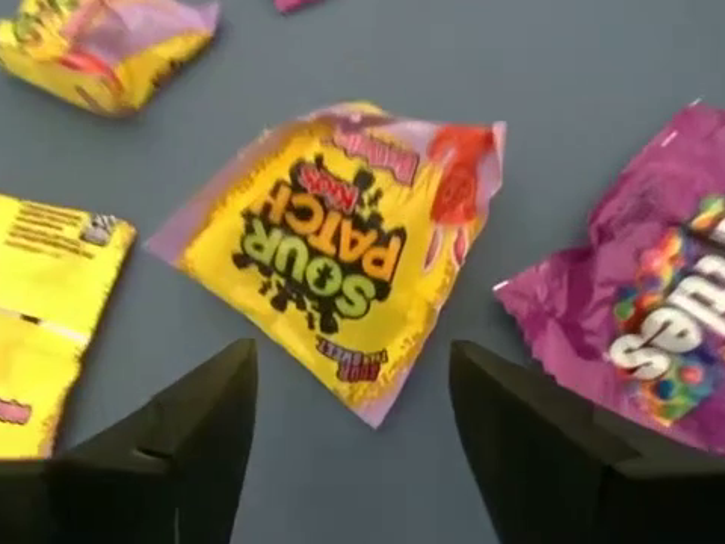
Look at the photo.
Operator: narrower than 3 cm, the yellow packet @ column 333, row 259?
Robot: no
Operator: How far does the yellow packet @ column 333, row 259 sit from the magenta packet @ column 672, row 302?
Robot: Roughly 7.6 cm in a straight line.
